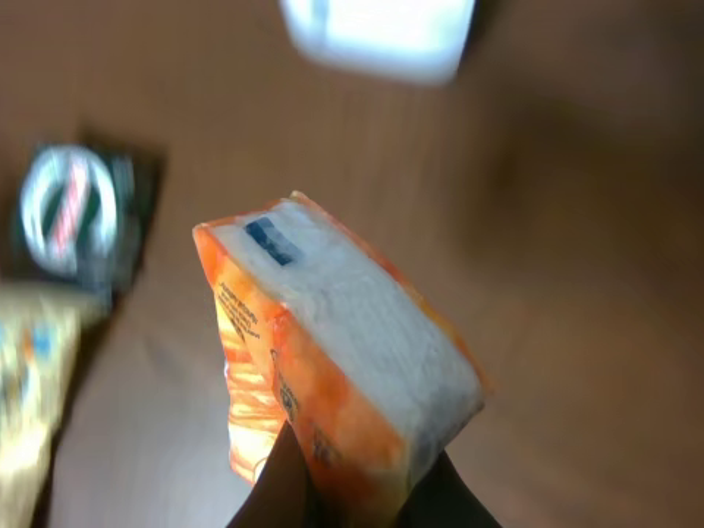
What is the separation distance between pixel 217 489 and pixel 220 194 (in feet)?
0.52

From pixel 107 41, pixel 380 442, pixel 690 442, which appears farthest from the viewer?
pixel 107 41

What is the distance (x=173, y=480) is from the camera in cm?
25.2

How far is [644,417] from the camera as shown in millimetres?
222

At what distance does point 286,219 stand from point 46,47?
0.926 feet

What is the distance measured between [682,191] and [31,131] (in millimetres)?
353

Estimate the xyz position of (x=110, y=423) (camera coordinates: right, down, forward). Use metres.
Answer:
(-0.134, 0.088, 0.259)

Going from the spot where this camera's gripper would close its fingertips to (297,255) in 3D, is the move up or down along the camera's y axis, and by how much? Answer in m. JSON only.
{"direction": "up", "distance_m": 0.036}

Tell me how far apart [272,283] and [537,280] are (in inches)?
7.24

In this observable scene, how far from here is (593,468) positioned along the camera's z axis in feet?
0.73

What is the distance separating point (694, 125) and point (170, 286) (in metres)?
0.27

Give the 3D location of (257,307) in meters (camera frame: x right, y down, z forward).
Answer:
(-0.016, 0.007, 0.080)

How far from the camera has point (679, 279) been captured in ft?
0.73

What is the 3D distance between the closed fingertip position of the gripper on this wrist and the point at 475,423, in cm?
15.7

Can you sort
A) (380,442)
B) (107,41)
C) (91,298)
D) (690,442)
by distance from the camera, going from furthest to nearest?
(107,41) > (91,298) > (690,442) > (380,442)

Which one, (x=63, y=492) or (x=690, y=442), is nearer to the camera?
(x=690, y=442)

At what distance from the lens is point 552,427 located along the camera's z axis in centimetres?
22.7

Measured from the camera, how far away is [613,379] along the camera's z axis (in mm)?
225

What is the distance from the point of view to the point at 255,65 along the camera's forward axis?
0.848ft

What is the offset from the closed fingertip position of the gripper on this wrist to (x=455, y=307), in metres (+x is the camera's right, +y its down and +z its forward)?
(0.053, -0.013, 0.142)

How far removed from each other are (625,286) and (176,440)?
24.0 cm

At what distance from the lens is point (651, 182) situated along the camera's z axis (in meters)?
0.23

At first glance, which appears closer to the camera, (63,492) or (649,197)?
(649,197)

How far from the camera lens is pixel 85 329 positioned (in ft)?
0.87

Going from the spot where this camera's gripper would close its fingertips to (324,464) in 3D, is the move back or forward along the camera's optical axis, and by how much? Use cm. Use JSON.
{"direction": "back", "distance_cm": 2.8}

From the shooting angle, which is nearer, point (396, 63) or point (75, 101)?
point (396, 63)

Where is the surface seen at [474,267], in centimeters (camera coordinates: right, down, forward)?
(6.0, 0.2, 23.6)
